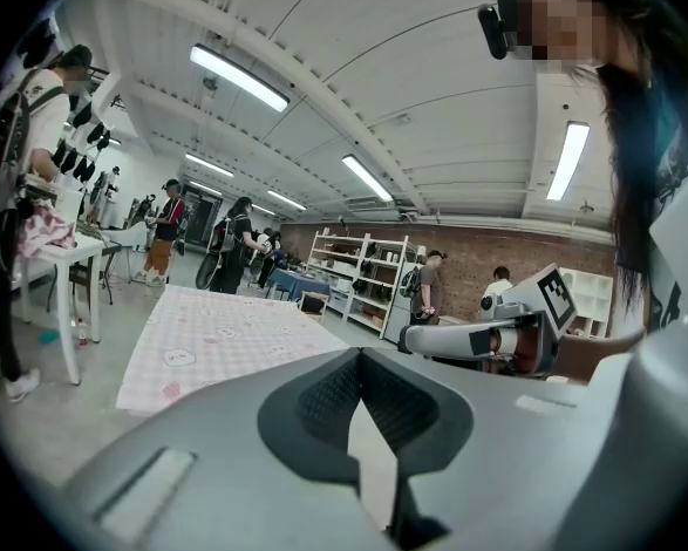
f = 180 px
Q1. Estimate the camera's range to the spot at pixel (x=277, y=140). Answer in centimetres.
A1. roughly 242 centimeters

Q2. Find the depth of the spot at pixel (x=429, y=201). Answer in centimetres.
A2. roughly 311 centimeters

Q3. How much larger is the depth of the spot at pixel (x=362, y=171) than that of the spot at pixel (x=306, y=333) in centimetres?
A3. roughly 151 centimeters

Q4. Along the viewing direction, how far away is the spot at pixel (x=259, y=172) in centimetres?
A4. roughly 382 centimeters

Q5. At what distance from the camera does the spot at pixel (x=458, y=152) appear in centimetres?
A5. roughly 165 centimeters

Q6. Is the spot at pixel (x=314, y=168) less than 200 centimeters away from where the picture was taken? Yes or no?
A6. no

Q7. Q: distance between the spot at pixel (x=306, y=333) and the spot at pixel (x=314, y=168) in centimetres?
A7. roughly 340 centimeters

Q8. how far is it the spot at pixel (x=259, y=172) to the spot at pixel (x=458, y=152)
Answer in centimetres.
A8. roughly 429 centimeters

